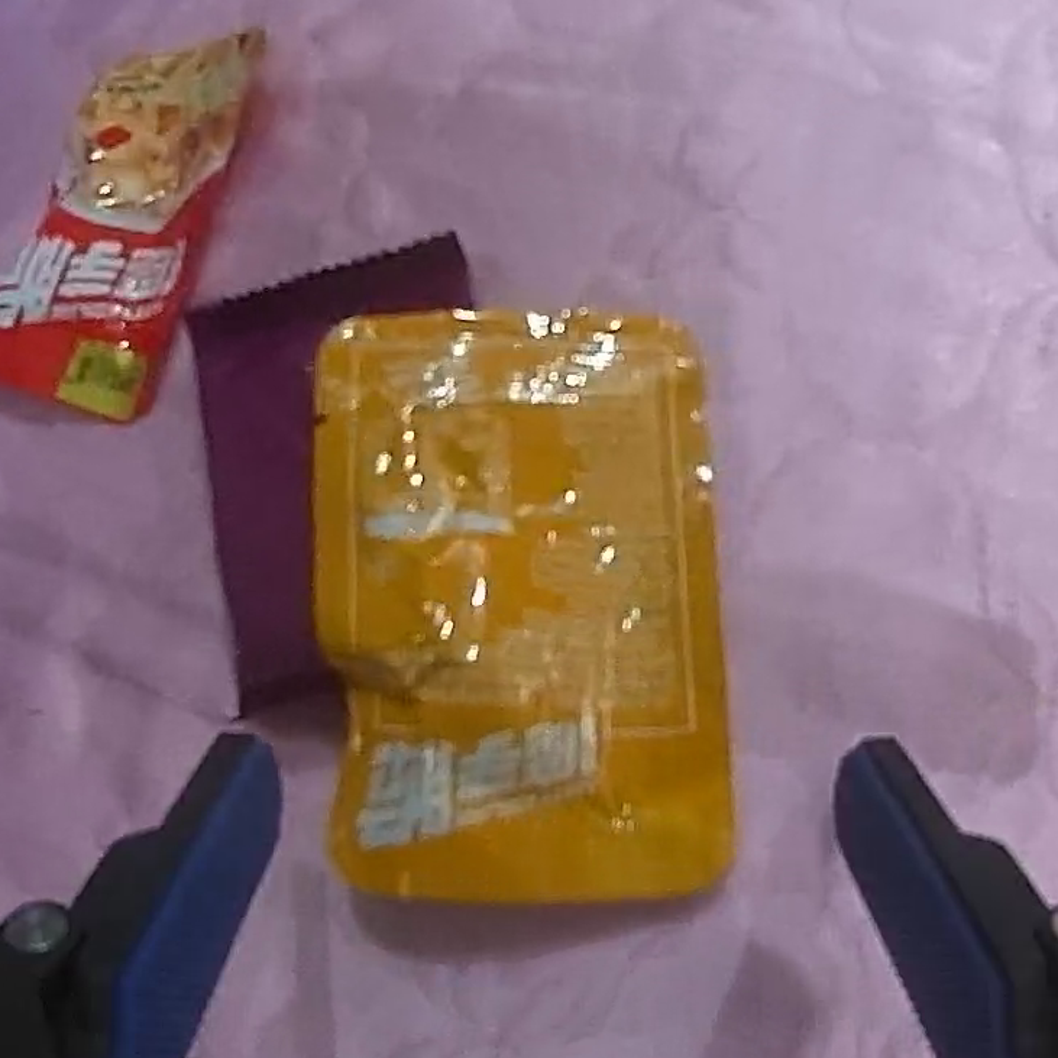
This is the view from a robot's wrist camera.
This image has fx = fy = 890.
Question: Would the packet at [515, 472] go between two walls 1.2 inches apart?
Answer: no

